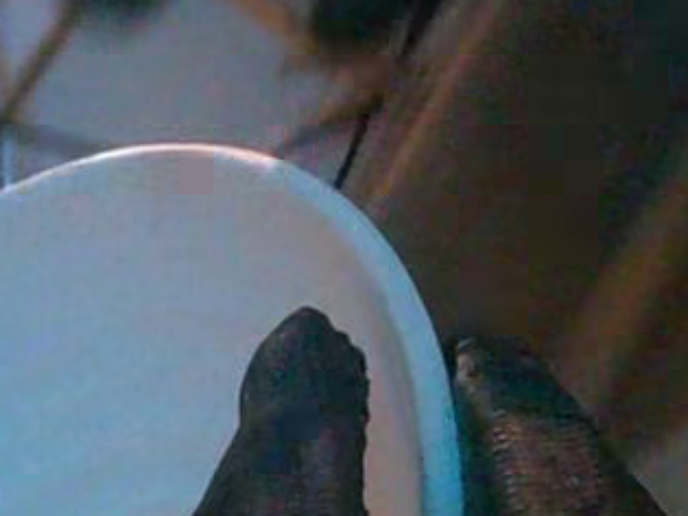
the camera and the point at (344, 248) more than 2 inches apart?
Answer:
yes
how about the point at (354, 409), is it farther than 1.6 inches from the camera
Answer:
yes
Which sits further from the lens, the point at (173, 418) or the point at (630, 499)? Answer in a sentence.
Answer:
Given the point at (630, 499) and the point at (173, 418), the farther one from the lens is the point at (173, 418).
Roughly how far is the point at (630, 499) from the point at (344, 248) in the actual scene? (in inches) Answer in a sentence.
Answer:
A string stretched from the point at (630, 499) to the point at (344, 248) would measure 1.9 inches.
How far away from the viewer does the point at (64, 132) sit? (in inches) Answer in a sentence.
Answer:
The point at (64, 132) sits 20.9 inches from the camera.
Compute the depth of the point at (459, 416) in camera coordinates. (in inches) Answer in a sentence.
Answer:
The camera sees the point at (459, 416) at a depth of 3.2 inches.
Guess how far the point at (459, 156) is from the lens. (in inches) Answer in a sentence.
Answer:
From the viewpoint of this photo, the point at (459, 156) is 20.1 inches away.
